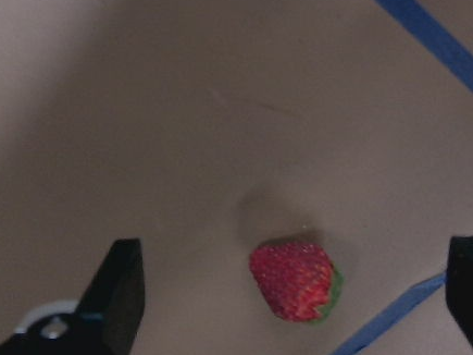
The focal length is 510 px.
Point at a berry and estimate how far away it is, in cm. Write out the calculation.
Pixel: (298, 280)
Opposite edges: (276, 239), (320, 319)
Apparent size = √((320 - 276)² + (319 - 239)²) = 91 px
Actual size ≈ 3.8 cm
Distance = focal length · actual size / apparent size = 510 · 3.8 / 91 = 21.3 cm
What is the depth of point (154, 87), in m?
0.199
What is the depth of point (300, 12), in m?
0.188
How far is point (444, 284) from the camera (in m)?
0.225
